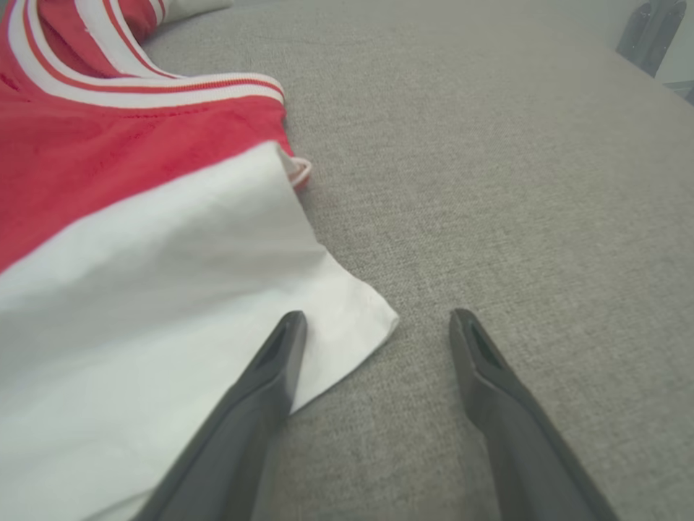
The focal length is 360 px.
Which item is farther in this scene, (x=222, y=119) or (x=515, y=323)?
(x=222, y=119)

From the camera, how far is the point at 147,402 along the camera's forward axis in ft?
0.281

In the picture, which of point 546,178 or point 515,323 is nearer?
point 515,323

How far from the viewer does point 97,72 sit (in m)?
0.175

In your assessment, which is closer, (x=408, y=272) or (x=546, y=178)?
(x=408, y=272)

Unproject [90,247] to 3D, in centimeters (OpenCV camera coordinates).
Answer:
(-5.4, -0.3, 7.8)

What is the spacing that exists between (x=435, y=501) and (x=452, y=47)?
8.84 inches

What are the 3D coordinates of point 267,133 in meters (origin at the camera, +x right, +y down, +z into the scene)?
(-0.030, -0.048, 0.142)

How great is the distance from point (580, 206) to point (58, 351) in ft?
0.533

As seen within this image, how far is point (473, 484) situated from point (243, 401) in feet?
0.186

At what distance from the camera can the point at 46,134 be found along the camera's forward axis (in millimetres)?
137

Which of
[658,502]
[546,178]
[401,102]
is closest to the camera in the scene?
[658,502]

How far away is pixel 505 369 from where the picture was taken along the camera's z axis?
7.8 cm

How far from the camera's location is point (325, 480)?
0.081m

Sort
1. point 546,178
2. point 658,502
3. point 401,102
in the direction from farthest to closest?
point 401,102 → point 546,178 → point 658,502

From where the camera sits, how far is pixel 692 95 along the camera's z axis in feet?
1.979

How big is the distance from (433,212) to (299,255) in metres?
0.052

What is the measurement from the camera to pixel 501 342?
0.097 metres

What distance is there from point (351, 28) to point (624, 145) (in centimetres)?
17.1

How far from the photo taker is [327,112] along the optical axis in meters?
0.166

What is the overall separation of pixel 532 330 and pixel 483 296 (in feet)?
0.055

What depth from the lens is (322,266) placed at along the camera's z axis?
0.361 ft

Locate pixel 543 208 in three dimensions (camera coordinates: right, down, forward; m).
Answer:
(0.070, -0.019, 0.125)
